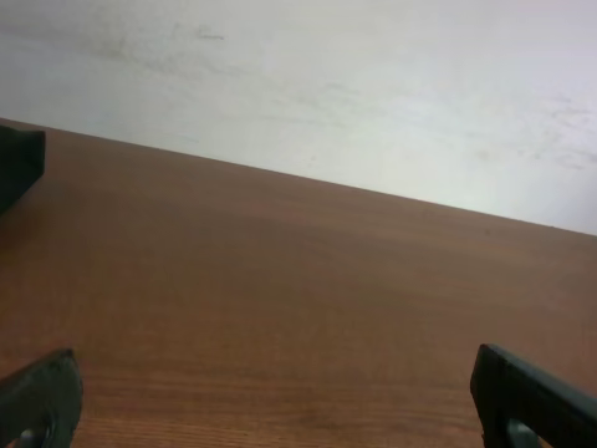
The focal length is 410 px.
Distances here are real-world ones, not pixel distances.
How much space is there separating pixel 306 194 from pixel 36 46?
1.330ft

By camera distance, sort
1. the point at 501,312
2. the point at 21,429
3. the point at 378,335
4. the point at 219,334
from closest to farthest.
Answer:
the point at 21,429 → the point at 219,334 → the point at 378,335 → the point at 501,312

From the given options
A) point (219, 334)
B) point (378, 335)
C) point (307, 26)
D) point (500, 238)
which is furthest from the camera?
point (500, 238)

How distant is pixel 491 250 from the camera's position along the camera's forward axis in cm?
59.1

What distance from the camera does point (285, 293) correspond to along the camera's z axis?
1.275 ft

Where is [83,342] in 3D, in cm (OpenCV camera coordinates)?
(-15.3, 8.5, 28.0)

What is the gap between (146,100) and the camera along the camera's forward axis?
0.553m

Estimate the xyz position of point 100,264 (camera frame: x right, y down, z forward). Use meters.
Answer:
(-0.178, 0.036, 0.352)

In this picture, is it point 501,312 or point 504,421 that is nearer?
point 504,421

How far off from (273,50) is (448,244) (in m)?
0.359

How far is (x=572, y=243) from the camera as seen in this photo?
0.700 metres

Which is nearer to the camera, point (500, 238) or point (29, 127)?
point (29, 127)

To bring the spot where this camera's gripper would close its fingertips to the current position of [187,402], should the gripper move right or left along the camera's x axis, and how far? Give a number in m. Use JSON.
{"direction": "left", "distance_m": 0.069}

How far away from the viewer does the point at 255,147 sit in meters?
0.607

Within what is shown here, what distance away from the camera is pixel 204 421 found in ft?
0.840

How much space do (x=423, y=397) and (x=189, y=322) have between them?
0.197 meters

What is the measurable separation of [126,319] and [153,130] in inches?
13.72

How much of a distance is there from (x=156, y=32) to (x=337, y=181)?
0.334 m

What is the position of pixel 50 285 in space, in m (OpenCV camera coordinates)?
(-0.201, 0.050, 0.316)

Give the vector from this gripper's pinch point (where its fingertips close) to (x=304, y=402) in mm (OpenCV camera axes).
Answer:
(9, 95, 195)

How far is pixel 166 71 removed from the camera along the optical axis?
0.537 meters

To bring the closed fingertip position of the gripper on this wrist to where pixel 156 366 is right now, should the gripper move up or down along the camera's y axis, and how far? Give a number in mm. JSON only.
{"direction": "down", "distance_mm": 67}

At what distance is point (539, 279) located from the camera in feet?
1.819

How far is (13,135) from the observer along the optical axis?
370 millimetres

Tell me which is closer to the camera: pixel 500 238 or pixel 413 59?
pixel 413 59

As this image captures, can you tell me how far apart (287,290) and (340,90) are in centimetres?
32.1

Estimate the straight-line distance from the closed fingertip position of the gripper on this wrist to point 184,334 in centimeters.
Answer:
23.9
